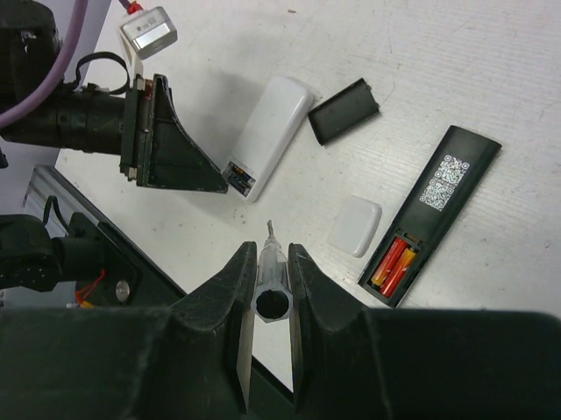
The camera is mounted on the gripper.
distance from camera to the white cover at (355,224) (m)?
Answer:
0.306
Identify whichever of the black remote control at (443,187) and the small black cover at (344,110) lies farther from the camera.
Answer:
small black cover
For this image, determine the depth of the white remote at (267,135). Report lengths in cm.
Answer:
35.3
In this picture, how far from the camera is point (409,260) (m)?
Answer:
0.271
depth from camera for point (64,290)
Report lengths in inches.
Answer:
22.3
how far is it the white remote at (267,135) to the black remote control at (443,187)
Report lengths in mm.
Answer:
175
